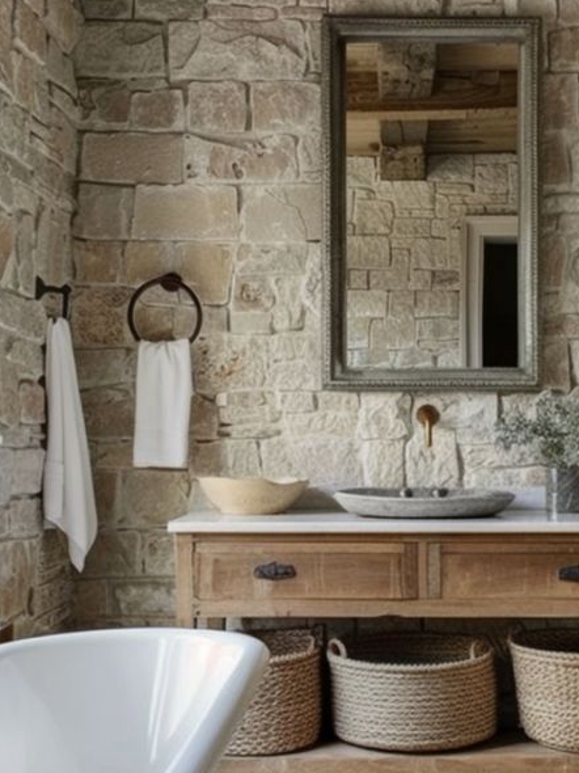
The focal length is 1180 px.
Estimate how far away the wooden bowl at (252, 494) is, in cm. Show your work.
Edges: (198, 488), (306, 489)
Physical size ~ 32.8 cm
Size in the image = sqrt((306 - 198)**2 + (489 - 488)**2) = 108 px
Depth = focal length * physical size / size in the image = 1180 * 32.8 / 108 = 358.4 cm
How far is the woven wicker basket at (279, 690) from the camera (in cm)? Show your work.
Edges: (274, 630), (274, 756)
Physical size ~ 36.5 cm
Size in the image = 756 - 630 = 126 px
Depth = focal length * physical size / size in the image = 1180 * 36.5 / 126 = 341.8 cm
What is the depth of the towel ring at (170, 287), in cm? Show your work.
Edges: (126, 311), (203, 311)
Physical size ~ 25.6 cm
Size in the image = 203 - 126 = 77 px
Depth = focal length * physical size / size in the image = 1180 * 25.6 / 77 = 392.3 cm
